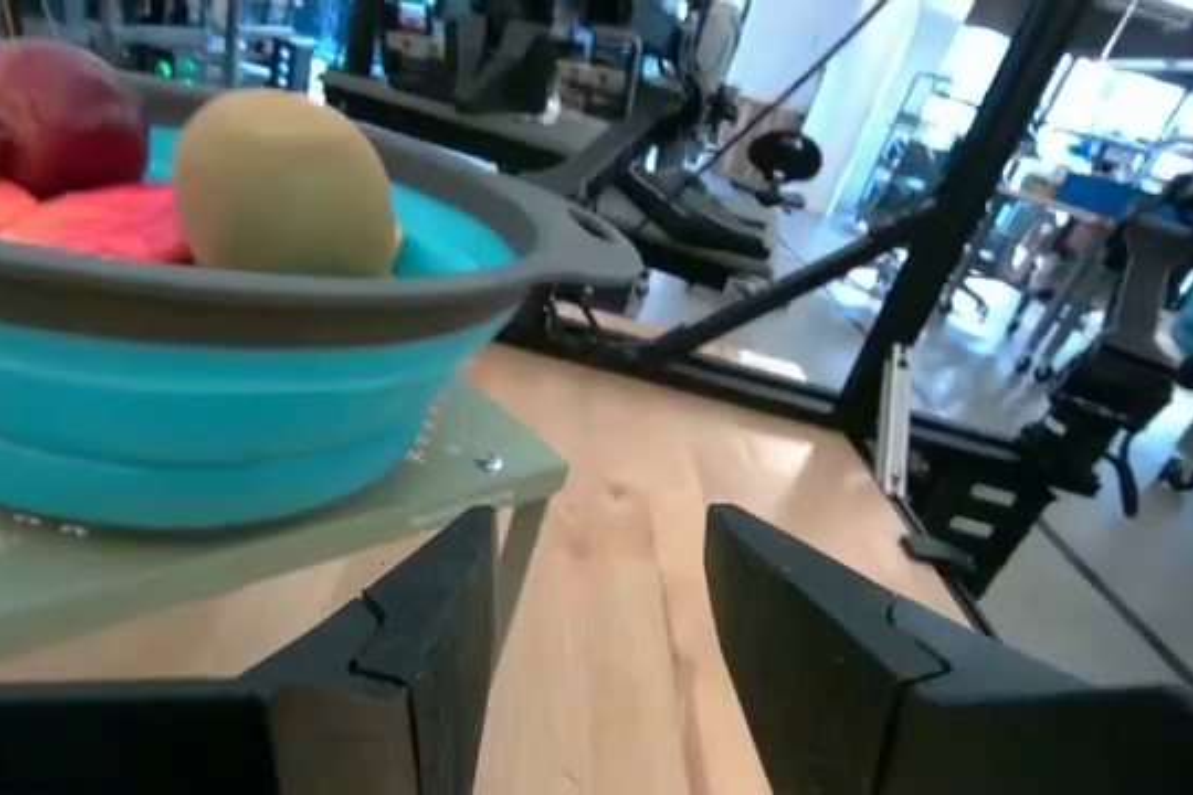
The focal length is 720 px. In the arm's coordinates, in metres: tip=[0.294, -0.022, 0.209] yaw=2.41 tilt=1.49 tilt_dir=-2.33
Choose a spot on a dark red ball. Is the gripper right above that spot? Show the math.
Dark red ball: pixel (47, 115)
Spot straight below the gripper: below the image
Gap right in the image ≈ -0.157 m
Gap up in the image ≈ 0.126 m
Image right, in the arm's axes = (cos(yaw), sin(yaw)) = (cos(2.41), sin(2.41)) = (-0.744, 0.668)
Image up, in the arm's axes = (-sin(yaw), cos(yaw)) = (-0.668, -0.744)
Move = gap right · image right + gap up · image up = -0.157 · (-0.744, 0.668) + 0.126 · (-0.668, -0.744) = (0.033, -0.199) m
New position = tip + move = (0.294, -0.022) + (0.033, -0.199) = (0.327, -0.221) m
Distance to move = √(0.033² + (-0.199)²) = 0.202 m
Lined up (within 0.02 m)? 0.202 ≥ 0.02, so no
